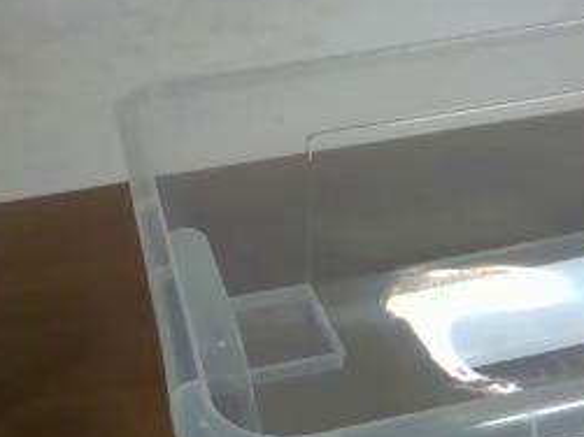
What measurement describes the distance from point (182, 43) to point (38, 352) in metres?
0.28

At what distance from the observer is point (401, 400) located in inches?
14.15

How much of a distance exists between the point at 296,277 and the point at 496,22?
1.067 feet

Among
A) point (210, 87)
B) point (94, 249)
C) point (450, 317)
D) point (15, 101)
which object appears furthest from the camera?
point (15, 101)

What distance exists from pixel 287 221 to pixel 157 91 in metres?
0.10

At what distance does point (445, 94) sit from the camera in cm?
41.7

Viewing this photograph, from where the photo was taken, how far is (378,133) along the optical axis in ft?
1.36

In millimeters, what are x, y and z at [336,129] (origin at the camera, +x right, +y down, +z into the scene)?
(22, -47, 408)

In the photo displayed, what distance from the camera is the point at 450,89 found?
16.40 inches

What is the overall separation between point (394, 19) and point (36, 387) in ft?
1.33

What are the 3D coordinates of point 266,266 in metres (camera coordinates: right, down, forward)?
(-0.016, 0.028, 0.434)

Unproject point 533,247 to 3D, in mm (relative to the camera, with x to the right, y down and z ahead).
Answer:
(145, 18, 474)

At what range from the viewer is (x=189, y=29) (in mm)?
582

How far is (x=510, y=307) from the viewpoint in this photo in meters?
0.42

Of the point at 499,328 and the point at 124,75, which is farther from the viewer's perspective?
the point at 124,75

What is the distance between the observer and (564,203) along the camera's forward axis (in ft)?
1.54

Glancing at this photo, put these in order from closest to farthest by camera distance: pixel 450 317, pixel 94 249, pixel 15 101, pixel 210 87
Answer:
pixel 210 87, pixel 450 317, pixel 94 249, pixel 15 101

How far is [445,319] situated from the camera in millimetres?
416

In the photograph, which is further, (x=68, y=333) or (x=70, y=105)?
(x=70, y=105)

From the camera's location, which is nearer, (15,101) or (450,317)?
(450,317)

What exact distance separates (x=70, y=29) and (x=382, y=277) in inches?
11.80

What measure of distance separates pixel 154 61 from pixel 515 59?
0.28 meters

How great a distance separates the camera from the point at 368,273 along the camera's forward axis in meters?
0.45
